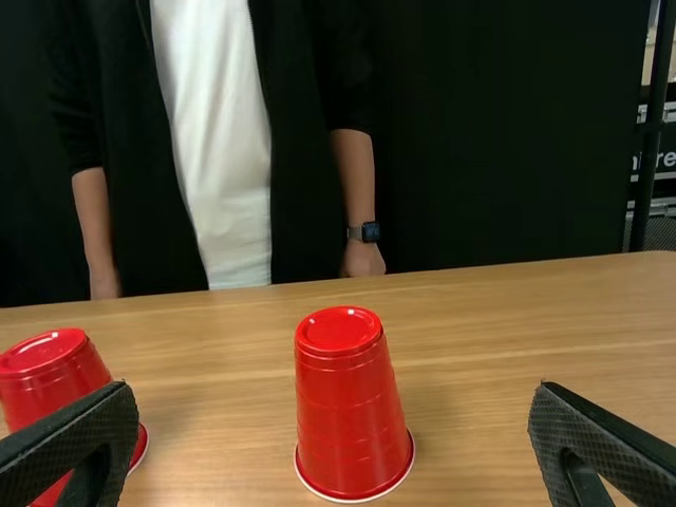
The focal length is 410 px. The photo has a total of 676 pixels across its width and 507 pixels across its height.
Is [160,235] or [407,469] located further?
[160,235]

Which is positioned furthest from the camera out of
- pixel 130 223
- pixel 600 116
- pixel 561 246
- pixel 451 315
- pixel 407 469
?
pixel 561 246

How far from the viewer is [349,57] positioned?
2.155ft

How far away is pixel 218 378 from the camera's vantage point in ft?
1.439

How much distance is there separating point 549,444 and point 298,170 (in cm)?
59.6

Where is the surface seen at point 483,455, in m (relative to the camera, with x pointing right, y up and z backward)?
(0.115, -0.152, -0.308)

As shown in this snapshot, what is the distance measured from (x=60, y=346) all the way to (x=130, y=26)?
1.586 feet

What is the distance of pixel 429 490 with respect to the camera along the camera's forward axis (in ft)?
0.936

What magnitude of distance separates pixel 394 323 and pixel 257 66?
1.384ft

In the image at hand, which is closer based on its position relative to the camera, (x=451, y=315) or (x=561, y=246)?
(x=451, y=315)

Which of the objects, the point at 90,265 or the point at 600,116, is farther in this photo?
the point at 600,116

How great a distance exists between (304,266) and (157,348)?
276mm

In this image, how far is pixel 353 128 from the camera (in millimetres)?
687

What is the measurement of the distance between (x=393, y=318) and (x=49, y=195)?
686mm

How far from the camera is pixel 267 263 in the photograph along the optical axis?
2.309 ft

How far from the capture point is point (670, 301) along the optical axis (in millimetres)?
476

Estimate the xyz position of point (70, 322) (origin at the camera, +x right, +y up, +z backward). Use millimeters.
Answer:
(-392, -101, -611)

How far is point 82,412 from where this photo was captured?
77 mm

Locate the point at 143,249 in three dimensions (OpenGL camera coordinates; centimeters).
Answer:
(-32.0, 0.9, -69.5)

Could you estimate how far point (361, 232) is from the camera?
27.50 inches

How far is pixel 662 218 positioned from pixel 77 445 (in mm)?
2340

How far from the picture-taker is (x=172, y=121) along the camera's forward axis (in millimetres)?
621

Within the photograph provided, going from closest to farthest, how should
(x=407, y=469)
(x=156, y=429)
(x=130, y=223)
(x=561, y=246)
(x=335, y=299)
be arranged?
(x=407, y=469), (x=156, y=429), (x=335, y=299), (x=130, y=223), (x=561, y=246)
